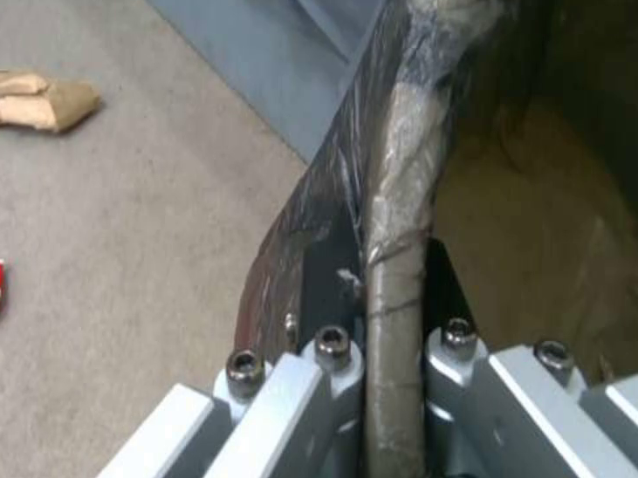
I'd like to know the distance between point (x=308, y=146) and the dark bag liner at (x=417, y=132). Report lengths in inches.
They're about 20.4 inches apart.

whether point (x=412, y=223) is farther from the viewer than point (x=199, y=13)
No

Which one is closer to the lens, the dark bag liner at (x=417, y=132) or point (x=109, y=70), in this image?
The dark bag liner at (x=417, y=132) is closer.

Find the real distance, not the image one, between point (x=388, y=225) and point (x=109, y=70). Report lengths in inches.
I'd say 31.6 inches.

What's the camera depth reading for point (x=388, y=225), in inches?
Close to 3.6 inches.

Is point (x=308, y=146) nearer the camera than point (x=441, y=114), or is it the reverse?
point (x=441, y=114)

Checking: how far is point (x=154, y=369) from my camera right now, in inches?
That's 18.1 inches.

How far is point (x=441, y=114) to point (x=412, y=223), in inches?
Around 0.9 inches.

